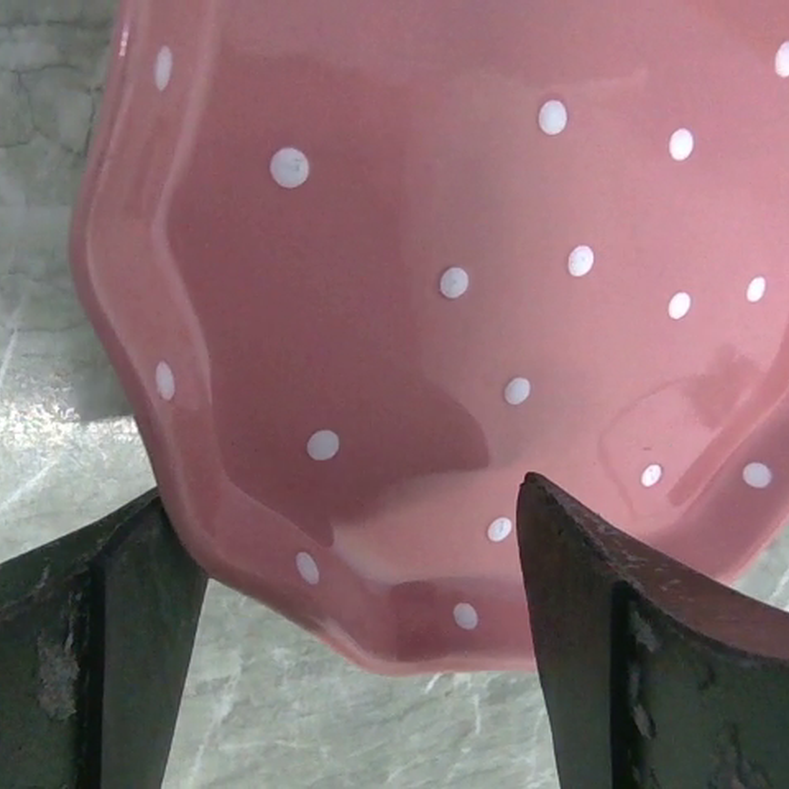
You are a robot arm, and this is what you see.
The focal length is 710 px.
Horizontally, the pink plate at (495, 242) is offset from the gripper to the right.
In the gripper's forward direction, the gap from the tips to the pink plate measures 3.9 cm.
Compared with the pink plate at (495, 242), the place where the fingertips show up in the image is lower.
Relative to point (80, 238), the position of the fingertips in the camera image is lower.
